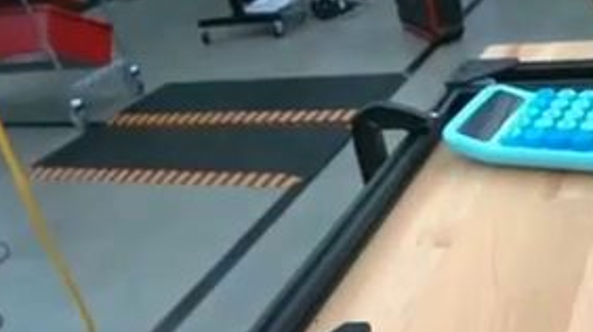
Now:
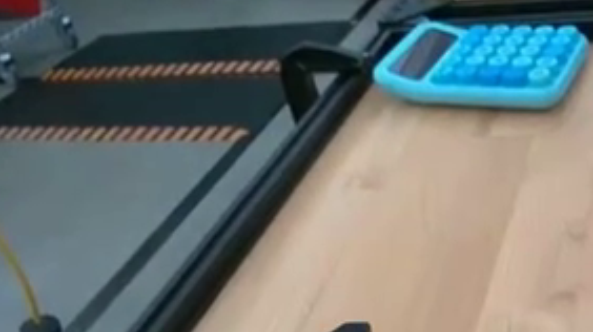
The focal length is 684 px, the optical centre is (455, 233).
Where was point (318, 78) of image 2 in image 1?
[387, 136]
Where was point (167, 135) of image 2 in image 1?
[223, 180]
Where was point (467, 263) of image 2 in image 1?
[540, 325]
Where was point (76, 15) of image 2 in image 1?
[143, 64]
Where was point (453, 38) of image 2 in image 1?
[520, 101]
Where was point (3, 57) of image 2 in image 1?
[74, 102]
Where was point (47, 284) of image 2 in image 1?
[103, 321]
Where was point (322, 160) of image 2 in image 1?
[393, 217]
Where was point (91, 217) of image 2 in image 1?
[148, 257]
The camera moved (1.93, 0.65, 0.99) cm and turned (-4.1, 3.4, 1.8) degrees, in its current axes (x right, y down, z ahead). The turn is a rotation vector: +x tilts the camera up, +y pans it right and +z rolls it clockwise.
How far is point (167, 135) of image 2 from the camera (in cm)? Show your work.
In image 1: (223, 180)
Lens distortion: small
With the camera's turn undone = (223, 180) rotated by (4.1, -3.4, -1.8) degrees = (172, 137)
Disparity in x = 172 - 167 = 5 px, too small to triangulate
Depth by eye ≈ 243.4 cm
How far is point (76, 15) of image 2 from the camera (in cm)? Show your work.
In image 1: (143, 64)
Lens distortion: small
With the camera's turn undone = (143, 64) rotated by (4.1, -3.4, -1.8) degrees = (79, 16)
Disparity in x = 79 - 76 = 3 px, too small to triangulate
Depth by eye ≈ 373.7 cm
